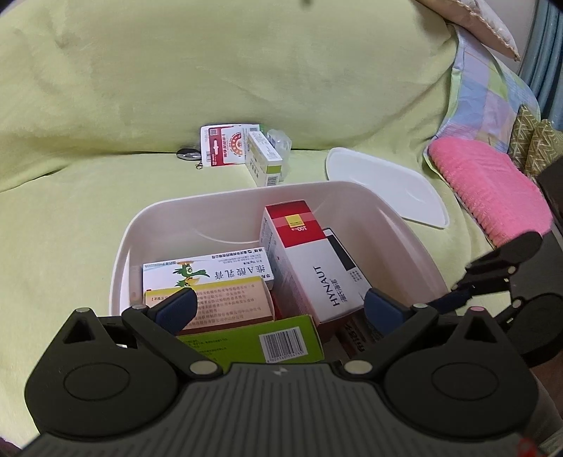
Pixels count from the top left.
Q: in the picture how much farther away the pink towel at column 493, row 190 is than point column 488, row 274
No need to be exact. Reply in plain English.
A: Just about 32 centimeters.
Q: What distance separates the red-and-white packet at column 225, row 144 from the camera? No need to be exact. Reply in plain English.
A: It's roughly 49 centimeters from the lens.
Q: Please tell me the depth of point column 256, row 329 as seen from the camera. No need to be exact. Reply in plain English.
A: Roughly 19 centimeters.
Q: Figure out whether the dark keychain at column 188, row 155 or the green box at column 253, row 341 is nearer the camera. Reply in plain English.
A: Pretty sure it's the green box.
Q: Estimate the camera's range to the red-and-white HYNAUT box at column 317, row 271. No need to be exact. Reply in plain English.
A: I'd say 22 centimeters.
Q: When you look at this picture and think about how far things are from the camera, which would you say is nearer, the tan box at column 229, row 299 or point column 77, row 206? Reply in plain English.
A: The tan box at column 229, row 299 is the nearer one.
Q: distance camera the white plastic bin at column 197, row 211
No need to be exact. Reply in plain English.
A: 26 centimeters, roughly.
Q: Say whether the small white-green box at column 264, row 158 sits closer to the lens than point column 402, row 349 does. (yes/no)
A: No
